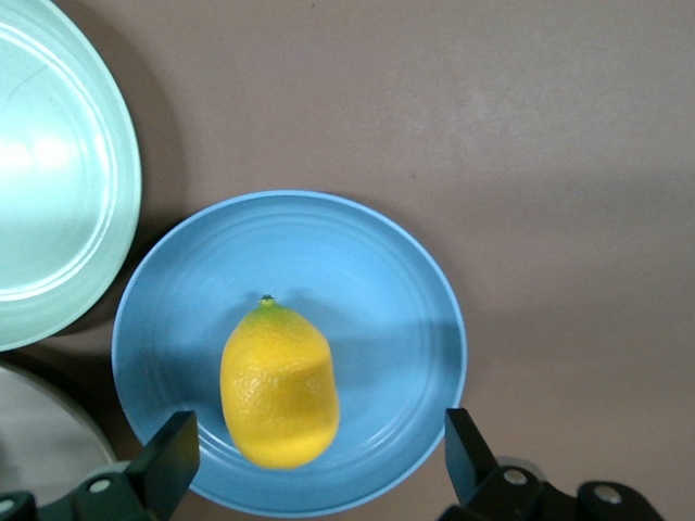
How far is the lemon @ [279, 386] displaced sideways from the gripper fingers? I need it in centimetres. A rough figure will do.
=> left by 2 centimeters
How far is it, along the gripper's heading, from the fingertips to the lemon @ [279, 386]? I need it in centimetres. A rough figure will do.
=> 3 centimeters
